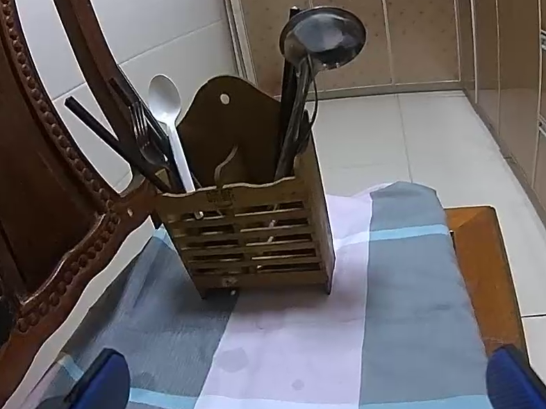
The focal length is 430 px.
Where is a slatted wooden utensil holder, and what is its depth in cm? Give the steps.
Location: (246, 230)
Edges: (240, 79), (247, 287)
Span in pixels = sqrt((247 - 240)^2 + (287 - 79)^2) = 208 px
True span ≈ 19.7 cm
Depth = focal length * true span / span in pixels = 430 * 19.7 / 208 = 40.7 cm
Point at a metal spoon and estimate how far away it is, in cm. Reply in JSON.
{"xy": [165, 102], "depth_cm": 39.9}
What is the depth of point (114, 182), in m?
1.101
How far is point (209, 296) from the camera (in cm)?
43.5
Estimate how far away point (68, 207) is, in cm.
37.6
